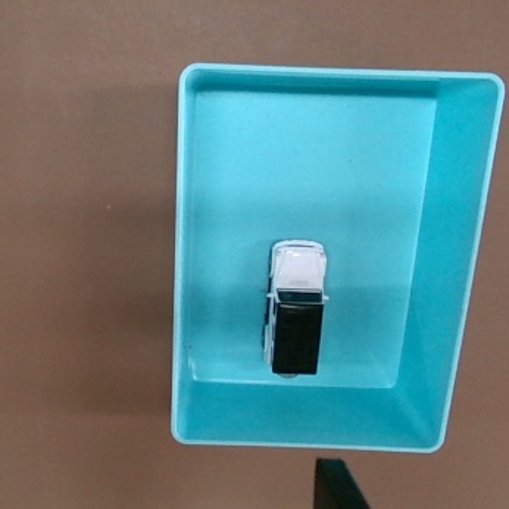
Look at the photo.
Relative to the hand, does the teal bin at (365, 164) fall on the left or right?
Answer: right
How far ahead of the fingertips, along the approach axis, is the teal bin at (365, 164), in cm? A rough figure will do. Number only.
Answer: 38
